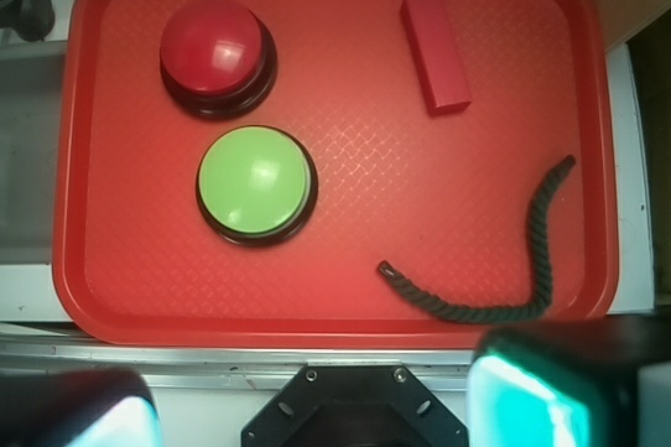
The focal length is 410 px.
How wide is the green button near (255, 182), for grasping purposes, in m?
0.074 meters.
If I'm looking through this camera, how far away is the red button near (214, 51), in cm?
27.7 centimeters.
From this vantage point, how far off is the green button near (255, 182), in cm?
26.9 centimeters.
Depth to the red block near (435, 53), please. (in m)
0.297 meters.
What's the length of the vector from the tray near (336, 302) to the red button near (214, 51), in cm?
19.6 centimeters.
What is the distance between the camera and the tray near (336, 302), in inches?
11.8 inches.
